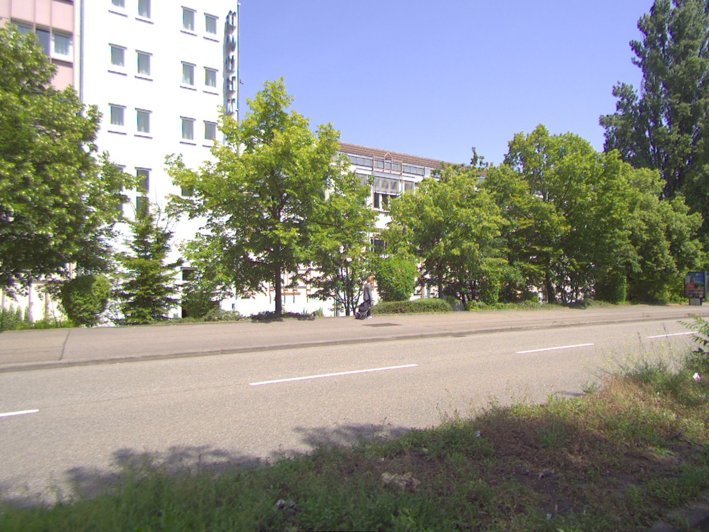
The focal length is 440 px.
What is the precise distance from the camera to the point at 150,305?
579 inches

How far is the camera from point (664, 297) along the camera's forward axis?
3260 cm

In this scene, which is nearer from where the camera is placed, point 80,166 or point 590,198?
point 80,166

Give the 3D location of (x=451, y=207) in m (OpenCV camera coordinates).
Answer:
(4.59, -2.67, 20.81)

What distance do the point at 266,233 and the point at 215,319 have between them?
336 centimetres

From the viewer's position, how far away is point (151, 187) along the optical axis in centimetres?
2239

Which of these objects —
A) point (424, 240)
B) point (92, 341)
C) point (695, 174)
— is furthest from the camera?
point (695, 174)

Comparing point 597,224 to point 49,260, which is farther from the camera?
point 597,224

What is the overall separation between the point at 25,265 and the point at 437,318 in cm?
1341

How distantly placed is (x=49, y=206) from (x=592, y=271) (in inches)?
1032

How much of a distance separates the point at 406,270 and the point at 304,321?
6379 mm

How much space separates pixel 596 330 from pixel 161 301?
583 inches

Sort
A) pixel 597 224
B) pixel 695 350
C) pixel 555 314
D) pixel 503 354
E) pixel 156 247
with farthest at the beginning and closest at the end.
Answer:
pixel 597 224 > pixel 555 314 > pixel 156 247 > pixel 503 354 > pixel 695 350

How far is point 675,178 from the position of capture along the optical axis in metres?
44.8

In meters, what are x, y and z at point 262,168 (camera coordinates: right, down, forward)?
(-3.08, -3.14, 14.61)

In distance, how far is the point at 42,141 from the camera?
461 inches

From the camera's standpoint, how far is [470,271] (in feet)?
81.0

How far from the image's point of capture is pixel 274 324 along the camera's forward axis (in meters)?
14.0

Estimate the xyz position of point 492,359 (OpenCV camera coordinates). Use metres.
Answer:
(2.70, 1.76, 8.57)

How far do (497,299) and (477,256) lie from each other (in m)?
2.42

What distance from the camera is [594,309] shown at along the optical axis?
72.4 ft

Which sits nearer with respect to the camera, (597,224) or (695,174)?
(597,224)

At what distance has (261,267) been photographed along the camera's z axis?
53.5 ft
